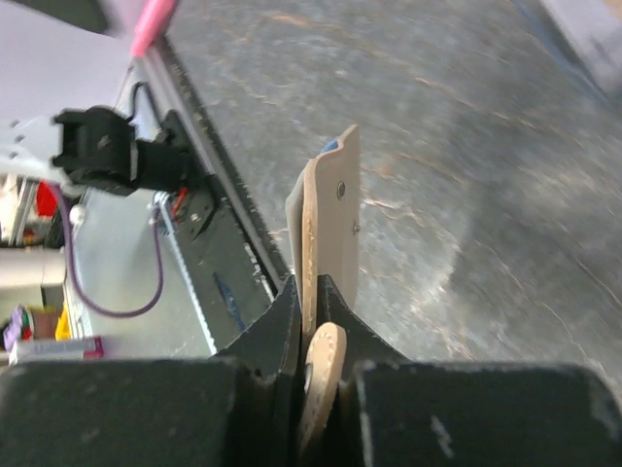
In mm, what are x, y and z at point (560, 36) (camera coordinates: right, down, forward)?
(147, -116, 244)

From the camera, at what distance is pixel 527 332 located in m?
0.246

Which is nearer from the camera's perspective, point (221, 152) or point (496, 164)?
point (496, 164)

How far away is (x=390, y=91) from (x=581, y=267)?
7.37 inches

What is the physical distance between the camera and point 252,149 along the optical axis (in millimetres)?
462

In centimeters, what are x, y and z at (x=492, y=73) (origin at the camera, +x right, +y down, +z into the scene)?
(11.9, -10.5, 27.2)

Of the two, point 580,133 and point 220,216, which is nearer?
point 580,133

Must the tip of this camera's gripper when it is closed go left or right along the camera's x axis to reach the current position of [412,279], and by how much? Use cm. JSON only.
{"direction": "right", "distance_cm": 7.4}

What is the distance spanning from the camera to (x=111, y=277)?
73.6 centimetres

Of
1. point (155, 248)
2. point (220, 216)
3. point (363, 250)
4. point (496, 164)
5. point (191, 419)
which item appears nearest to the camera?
point (191, 419)

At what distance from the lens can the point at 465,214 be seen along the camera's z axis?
0.917ft

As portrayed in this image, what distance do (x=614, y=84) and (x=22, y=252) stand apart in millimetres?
1037

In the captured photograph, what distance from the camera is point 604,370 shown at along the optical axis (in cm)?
21.7

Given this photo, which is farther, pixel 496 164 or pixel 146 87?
pixel 146 87

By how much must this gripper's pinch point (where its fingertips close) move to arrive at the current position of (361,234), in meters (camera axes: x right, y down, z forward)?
(0.041, -0.017, 0.193)

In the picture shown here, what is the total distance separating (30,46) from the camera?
2.121 ft

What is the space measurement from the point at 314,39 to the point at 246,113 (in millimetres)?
118

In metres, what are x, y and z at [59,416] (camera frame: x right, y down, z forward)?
(-0.018, 0.013, 0.031)

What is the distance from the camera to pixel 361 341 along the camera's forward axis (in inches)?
3.38

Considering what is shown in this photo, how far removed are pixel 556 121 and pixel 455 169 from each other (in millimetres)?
66

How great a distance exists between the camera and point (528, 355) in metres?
0.244

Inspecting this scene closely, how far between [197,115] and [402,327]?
39.7 cm

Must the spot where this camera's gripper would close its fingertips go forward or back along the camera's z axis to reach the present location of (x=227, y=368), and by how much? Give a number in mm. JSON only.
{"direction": "back", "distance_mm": 116}

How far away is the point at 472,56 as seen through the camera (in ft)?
0.927

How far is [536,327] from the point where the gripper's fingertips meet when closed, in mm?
165

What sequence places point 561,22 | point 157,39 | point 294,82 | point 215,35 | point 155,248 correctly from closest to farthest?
1. point 561,22
2. point 294,82
3. point 215,35
4. point 155,248
5. point 157,39

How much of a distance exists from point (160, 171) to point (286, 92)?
191 millimetres
